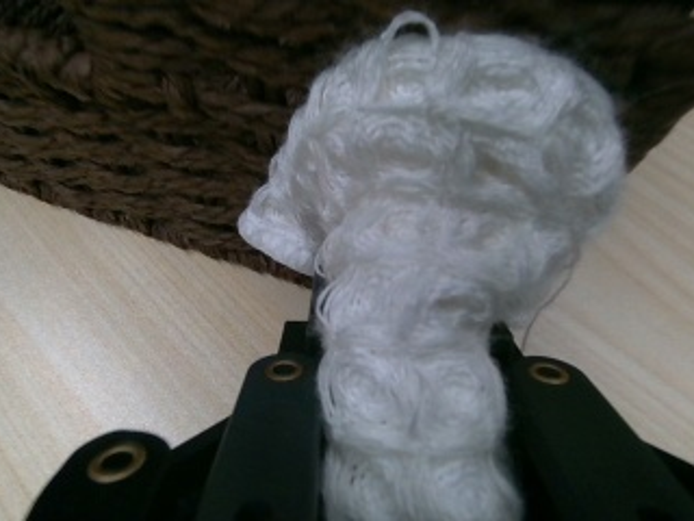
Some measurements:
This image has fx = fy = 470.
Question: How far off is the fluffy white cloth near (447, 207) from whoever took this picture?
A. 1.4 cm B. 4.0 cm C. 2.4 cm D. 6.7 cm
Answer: D

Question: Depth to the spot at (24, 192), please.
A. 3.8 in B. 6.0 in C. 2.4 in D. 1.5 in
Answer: B

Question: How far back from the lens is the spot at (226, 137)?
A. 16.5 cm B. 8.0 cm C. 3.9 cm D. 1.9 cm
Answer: B

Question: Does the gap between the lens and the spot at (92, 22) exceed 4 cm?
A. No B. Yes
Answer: B

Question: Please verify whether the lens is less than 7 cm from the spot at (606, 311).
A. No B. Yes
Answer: A

